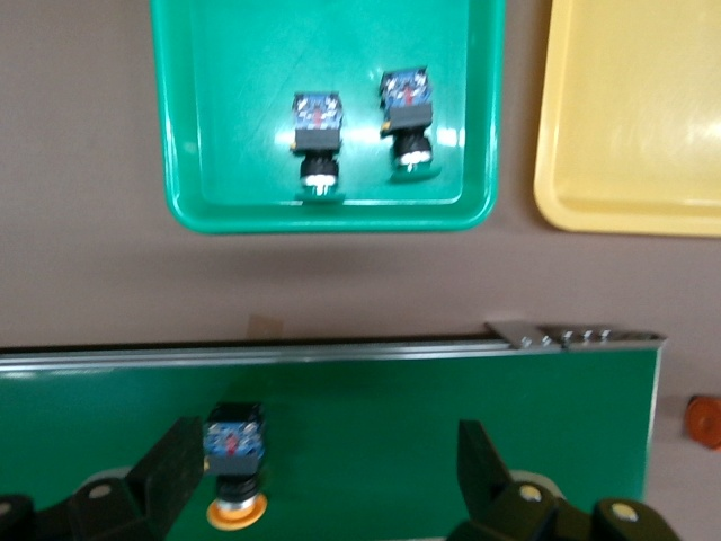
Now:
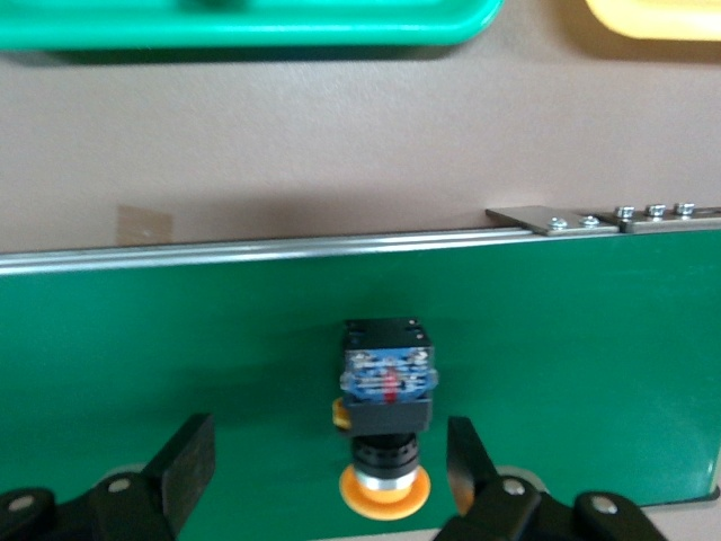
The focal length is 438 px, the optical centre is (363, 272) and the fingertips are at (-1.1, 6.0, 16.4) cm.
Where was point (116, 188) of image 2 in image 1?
[250, 304]
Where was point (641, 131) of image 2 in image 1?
[585, 276]
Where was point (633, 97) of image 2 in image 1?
[578, 257]
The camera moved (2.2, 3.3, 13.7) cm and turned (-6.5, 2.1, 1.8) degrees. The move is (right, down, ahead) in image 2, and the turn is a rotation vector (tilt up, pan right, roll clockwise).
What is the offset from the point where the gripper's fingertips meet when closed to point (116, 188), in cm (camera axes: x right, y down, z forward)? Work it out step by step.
Match in image 1: (250, 304)
Lens distortion: small
Without the rotation = (250, 304) rotated by (6.5, -2.1, -1.8) degrees = (233, 258)
Shift in x = 233 − 116 = 117 px
Pixels from centre = 233 − 363 = -130 px
Depth = (focal length × move right − pixels from centre × move ahead) / shift = (438 × 2.2 − (-130) × 13.7) / 117 = (963.6 − (-1781)) / 117 = 2744.6 / 117 = 23.5 cm
Right of the camera = (x − centre x) × depth / focal length = (116 − 363) × 23.5 / 438 = -13.3 cm
Down from the camera = (y − centre y) × depth / focal length = (188 − 272) × 23.5 / 438 = -4.5 cm
From the fingertips = (right, down, depth) − fingertips = (-13.3, -4.5, 23.5) − (-1.1, 6.0, 16.4) = (-12.2, -10.5, 7.1) cm
If I closed now, would that point be between the fingertips? no
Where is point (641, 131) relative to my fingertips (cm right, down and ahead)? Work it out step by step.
Match in image 1: (585, 276)
Lens distortion: small
Without the rotation = (585, 276) rotated by (6.5, -2.1, -1.8) degrees = (566, 220)
Shift in y = 220 − 131 = 89 px
Pixels from centre = 220 − 272 = -52 px
Depth = (focal length × move down − pixels from centre × move ahead) / shift = (438 × 3.3 − (-52) × 13.7) / 89 = (1445.4 − (-712.4)) / 89 = 2157.8 / 89 = 24.2 cm
Right of the camera ≈ 15.6 cm
Down from the camera ≈ -7.9 cm
From the fingertips = (right, down, depth) − fingertips = (15.6, -7.9, 24.2) − (-1.1, 6.0, 16.4) = (16.7, -13.9, 7.8) cm
If I closed now, would that point be between the fingertips? no
